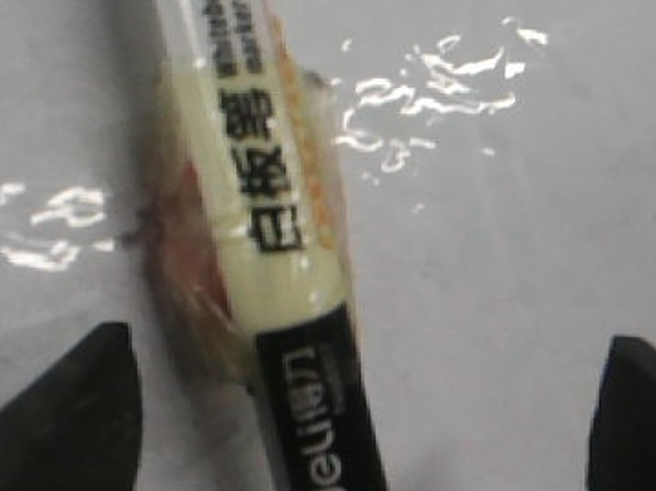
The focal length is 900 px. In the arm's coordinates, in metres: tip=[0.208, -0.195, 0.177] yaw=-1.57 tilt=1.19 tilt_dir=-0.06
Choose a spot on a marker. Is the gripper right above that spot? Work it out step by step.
Marker: at (248, 158)
Spot straight below the gripper: (358, 413)
Gap right in the image ≈ -0.019 m
Gap up in the image ≈ 0.019 m
Image right, in the arm's axes = (cos(yaw), sin(yaw)) = (cos(-1.57), sin(-1.57)) = (0.001, -1.000)
Image up, in the arm's axes = (-sin(yaw), cos(yaw)) = (1.000, 0.001)
Move = gap right × image right + gap up × image up = -0.019 × (0.001, -1.000) + 0.019 × (1.000, 0.001) = (0.019, 0.019) m
Target = tip + move = (0.208, -0.195) + (0.019, 0.019) = (0.227, -0.176) m
Distance to move = √(0.019² + 0.019²) = 0.027 m
Lined up (within 0.02 m)? 0.027 ≥ 0.02, so no
